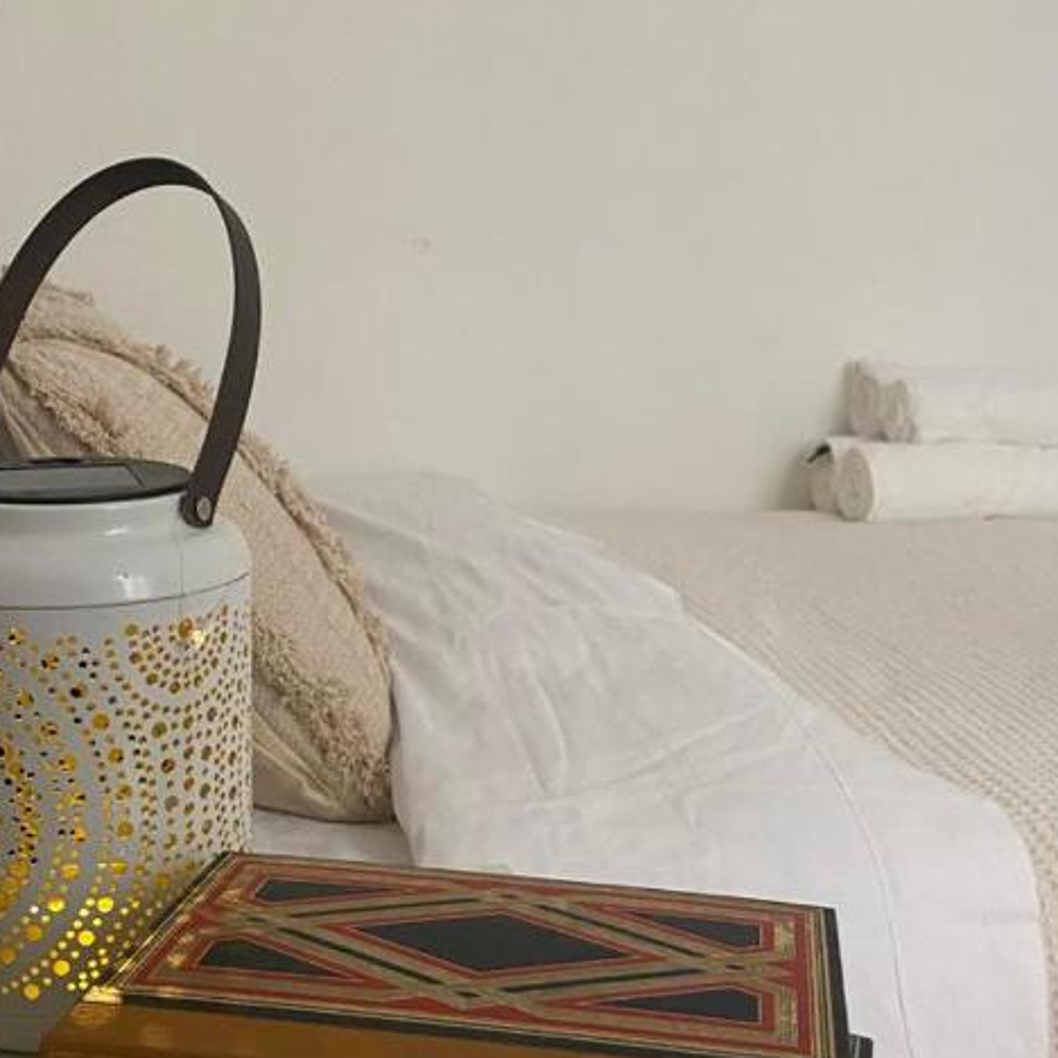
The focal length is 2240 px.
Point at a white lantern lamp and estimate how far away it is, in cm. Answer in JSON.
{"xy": [75, 658], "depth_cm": 71.0}
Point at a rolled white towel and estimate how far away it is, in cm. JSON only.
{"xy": [973, 482], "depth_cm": 221.7}
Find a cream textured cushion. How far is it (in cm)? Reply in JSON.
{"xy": [272, 516], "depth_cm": 104.6}
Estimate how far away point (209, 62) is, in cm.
204.9
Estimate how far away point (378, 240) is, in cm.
216.4
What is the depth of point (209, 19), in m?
2.039
